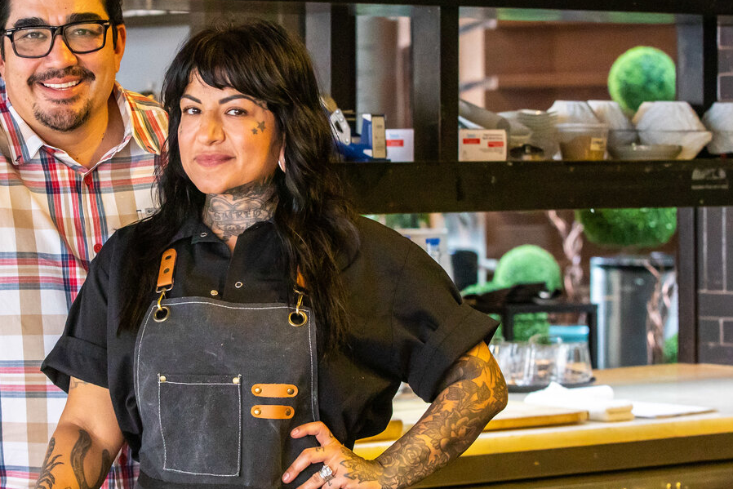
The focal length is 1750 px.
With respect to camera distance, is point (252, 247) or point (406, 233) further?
point (406, 233)

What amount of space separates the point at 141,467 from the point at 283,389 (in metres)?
0.27

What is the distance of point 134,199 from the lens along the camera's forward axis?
9.72 ft

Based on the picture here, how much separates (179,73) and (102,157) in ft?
1.04

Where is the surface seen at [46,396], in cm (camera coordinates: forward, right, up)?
(281, -52, -25)

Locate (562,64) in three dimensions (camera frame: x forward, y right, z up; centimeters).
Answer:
(1006, 112, 103)

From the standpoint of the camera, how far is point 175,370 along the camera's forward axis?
8.72ft

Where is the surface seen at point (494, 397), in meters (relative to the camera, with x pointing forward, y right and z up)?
(2.76, 0.20, -0.24)

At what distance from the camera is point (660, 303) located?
837 cm

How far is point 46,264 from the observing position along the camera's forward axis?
112 inches

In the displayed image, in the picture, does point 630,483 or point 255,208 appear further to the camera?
point 630,483

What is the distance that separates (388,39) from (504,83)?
0.98m

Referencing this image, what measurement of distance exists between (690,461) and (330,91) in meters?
1.34

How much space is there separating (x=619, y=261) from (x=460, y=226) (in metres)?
2.00

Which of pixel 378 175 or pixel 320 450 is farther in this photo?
pixel 378 175

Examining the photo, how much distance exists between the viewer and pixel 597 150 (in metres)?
5.04

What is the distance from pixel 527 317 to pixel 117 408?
3.15 m

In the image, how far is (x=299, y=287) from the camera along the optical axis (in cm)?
267

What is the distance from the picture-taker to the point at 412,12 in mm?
4617

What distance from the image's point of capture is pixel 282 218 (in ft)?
8.89

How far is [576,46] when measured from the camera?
32.7 feet
